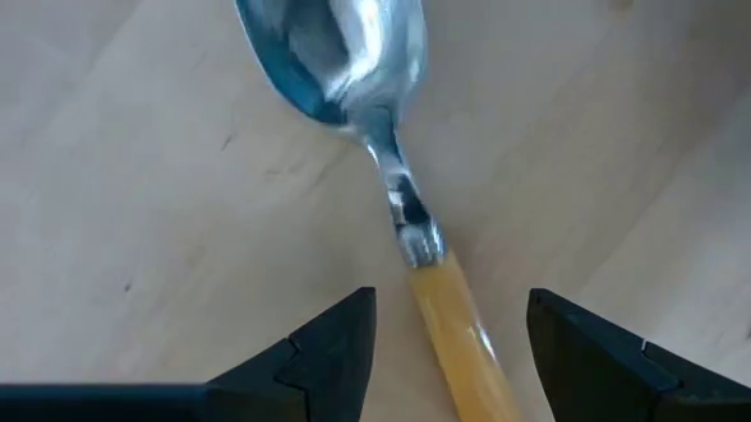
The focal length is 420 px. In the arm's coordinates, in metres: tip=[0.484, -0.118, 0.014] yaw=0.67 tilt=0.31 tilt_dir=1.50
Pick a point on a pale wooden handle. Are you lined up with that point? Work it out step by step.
Pale wooden handle: at (455, 344)
Where the gripper would land: (444, 300)
Gap right in the image ≈ 0.004 m
Gap up in the image ≈ -0.013 m
Image right, in the arm's axes = (cos(yaw), sin(yaw)) = (cos(0.67), sin(0.67)) = (0.784, 0.621)
Image up, in the arm's axes = (-sin(yaw), cos(yaw)) = (-0.621, 0.784)
Move = gap right × image right + gap up × image up = 0.004 × (0.784, 0.621) + (-0.013) × (-0.621, 0.784) = (0.011, -0.008) m
Target = tip + move = (0.484, -0.118) + (0.011, -0.008) = (0.495, -0.126) m
Distance to move = √(0.011² + (-0.008)²) = 0.014 m
Lined up (within 0.02 m)? 0.014 < 0.02, so yes
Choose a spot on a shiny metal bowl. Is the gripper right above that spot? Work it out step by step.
Shiny metal bowl: at (335, 58)
Where the gripper would land: (444, 300)
Gap right in the image ≈ -0.029 m
Gap up in the image ≈ 0.062 m
Image right, in the arm's axes = (cos(yaw), sin(yaw)) = (cos(0.67), sin(0.67)) = (0.784, 0.621)
Image up, in the arm's axes = (-sin(yaw), cos(yaw)) = (-0.621, 0.784)
Move = gap right × image right + gap up × image up = -0.029 × (0.784, 0.621) + 0.062 × (-0.621, 0.784) = (-0.061, 0.031) m
Target = tip + move = (0.484, -0.118) + (-0.061, 0.031) = (0.423, -0.087) m
Distance to move = √((-0.061)² + 0.031²) = 0.068 m
Lined up (within 0.02 m)? 0.068 ≥ 0.02, so no
